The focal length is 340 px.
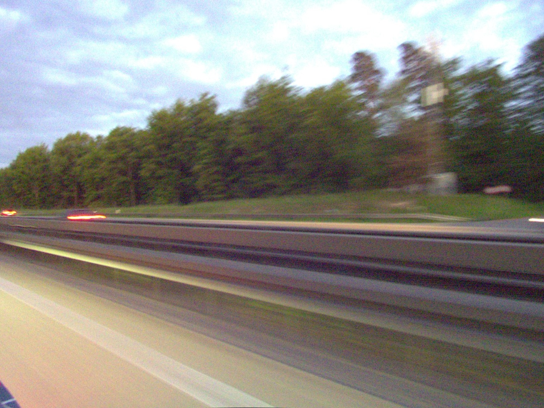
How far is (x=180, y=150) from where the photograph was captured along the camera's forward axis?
193 feet

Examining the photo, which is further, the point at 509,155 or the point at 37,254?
the point at 509,155

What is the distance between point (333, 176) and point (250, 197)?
43.9ft

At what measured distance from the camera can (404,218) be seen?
30.4 metres

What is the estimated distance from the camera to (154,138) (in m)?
62.8

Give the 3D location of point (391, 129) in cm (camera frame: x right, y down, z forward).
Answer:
(1206, -734, 3531)

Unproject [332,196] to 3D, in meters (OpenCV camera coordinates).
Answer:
(6.44, -0.75, 36.76)

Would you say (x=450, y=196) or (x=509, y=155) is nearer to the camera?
(x=450, y=196)

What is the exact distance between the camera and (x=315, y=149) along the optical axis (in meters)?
40.5

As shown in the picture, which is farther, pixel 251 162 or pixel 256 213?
pixel 251 162

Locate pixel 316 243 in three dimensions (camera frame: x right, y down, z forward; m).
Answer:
(0.43, 0.39, 3.42)

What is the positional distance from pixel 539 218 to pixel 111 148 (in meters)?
69.5

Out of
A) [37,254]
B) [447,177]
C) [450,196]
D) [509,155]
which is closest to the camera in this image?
[37,254]

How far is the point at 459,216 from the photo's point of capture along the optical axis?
29.5 meters

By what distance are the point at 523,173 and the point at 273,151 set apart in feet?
115

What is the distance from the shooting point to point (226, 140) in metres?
50.4

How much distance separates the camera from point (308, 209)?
36.6 metres

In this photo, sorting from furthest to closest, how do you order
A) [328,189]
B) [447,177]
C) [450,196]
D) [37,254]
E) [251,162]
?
[251,162] → [328,189] → [447,177] → [450,196] → [37,254]

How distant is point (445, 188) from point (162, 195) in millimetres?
46225

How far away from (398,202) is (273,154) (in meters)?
19.3

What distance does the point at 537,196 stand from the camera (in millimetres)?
50127

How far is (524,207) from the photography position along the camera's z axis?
3502 centimetres

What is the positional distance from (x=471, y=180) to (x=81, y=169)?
3085 inches
